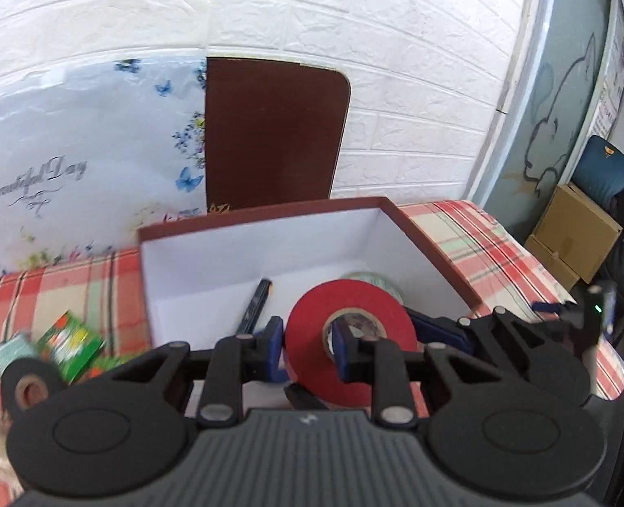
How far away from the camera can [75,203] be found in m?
0.294

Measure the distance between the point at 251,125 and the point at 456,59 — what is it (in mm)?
433

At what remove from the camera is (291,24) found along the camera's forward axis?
1.026ft

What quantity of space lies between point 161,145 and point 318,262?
9.65 inches

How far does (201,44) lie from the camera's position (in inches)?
11.05

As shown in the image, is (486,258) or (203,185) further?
(486,258)

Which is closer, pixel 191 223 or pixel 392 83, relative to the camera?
pixel 191 223

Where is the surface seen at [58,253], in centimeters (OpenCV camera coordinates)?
(-34.6, -0.1, 31.3)

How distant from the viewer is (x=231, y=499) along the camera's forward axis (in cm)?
3.8

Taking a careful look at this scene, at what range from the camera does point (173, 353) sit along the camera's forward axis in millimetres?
83

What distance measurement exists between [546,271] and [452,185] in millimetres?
327

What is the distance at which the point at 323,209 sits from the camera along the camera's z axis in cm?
33.4

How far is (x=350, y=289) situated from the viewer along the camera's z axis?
0.147 meters

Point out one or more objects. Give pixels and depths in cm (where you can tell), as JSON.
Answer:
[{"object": "plaid tablecloth", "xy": [47, 288], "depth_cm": 27.6}, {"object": "red tape roll", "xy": [379, 313], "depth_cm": 14.3}, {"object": "dark pen", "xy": [255, 305], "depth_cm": 32.2}, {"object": "black tape roll", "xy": [27, 385]}, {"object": "pale tape roll", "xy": [377, 278]}]

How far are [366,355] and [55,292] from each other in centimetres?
37.8

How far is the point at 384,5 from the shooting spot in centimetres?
33.9

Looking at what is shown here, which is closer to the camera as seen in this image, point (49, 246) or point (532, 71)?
point (49, 246)

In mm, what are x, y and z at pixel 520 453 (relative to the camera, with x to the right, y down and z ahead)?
(43, 41, 42)
